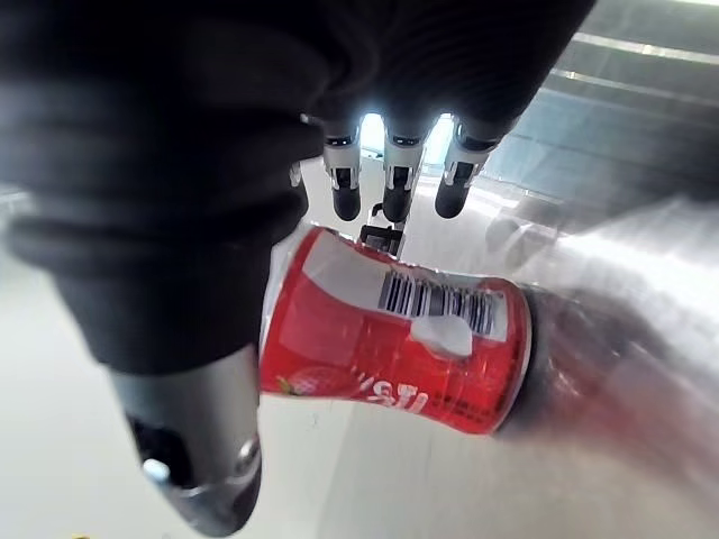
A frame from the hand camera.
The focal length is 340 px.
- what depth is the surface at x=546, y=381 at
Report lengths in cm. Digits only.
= 14.8
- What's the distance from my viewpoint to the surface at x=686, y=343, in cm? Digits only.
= 10.5
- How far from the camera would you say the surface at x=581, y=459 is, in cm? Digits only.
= 12.7
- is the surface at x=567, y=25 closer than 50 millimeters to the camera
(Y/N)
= N
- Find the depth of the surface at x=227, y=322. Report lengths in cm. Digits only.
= 6.3
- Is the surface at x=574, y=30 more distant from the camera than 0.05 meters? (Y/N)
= Y
